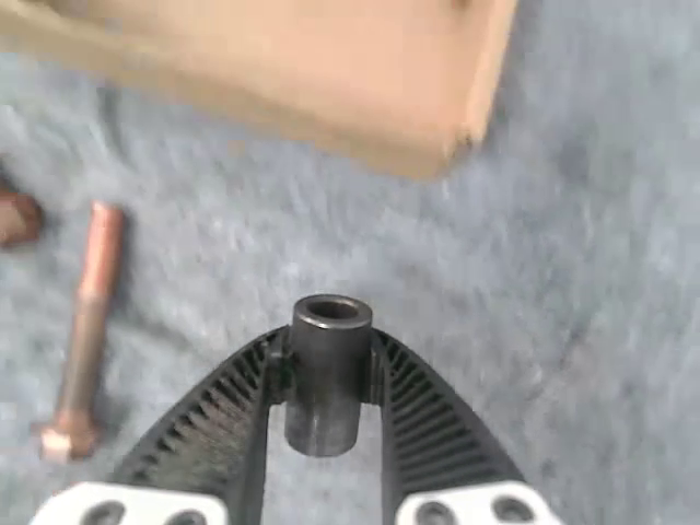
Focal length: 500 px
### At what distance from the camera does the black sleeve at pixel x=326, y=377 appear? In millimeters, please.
114 mm or so.

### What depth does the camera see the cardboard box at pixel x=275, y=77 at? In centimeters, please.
About 17 cm from the camera.

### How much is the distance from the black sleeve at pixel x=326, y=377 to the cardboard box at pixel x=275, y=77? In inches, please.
Somewhere around 4 in.

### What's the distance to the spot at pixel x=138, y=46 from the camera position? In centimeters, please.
Around 14 cm.

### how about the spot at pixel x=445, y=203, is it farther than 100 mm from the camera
Yes

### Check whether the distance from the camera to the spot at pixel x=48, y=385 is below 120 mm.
No

